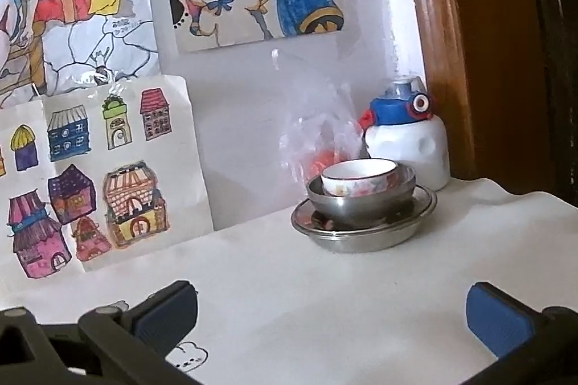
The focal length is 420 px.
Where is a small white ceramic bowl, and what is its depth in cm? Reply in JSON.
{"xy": [363, 176], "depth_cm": 49.3}
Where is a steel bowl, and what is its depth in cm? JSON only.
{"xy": [360, 213], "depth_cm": 44.7}
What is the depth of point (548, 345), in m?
0.07
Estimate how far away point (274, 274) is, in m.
0.43
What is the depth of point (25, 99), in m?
0.41
